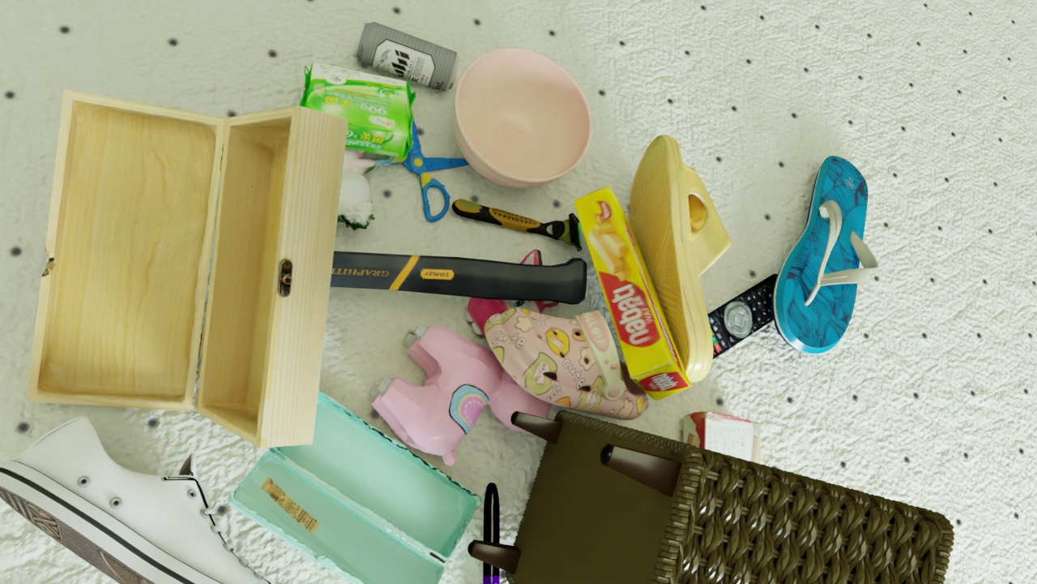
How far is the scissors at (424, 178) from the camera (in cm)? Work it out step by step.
Edge pixels: (376, 160), (440, 219)
True size parallel to the image plane ~ 9.1 cm
Size in the image = sqrt((440 - 376)**2 + (219 - 160)**2) = 87 px
Focal length ~ 740 px
Depth = focal length * true size / size in the image = 740 * 9.1 / 87 = 77.4 cm
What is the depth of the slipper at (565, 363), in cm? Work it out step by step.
Edge pixels: (487, 321), (646, 409)
True size parallel to the image plane ~ 17.0 cm
Size in the image = sqrt((646 - 487)**2 + (409 - 321)**2) = 182 px
Depth = focal length * true size / size in the image = 740 * 17.0 / 182 = 69.1 cm
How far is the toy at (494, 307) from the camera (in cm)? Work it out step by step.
Edge pixels: (477, 335), (556, 302)
True size parallel to the image plane ~ 8.6 cm
Size in the image = sqrt((556 - 477)**2 + (335 - 302)**2) = 86 px
Depth = focal length * true size / size in the image = 740 * 8.6 / 86 = 74.0 cm
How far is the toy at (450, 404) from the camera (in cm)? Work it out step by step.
Edge pixels: (410, 332), (521, 430)
True size parallel to the image plane ~ 13.6 cm
Size in the image = sqrt((521 - 410)**2 + (430 - 332)**2) = 148 px
Depth = focal length * true size / size in the image = 740 * 13.6 / 148 = 68.0 cm
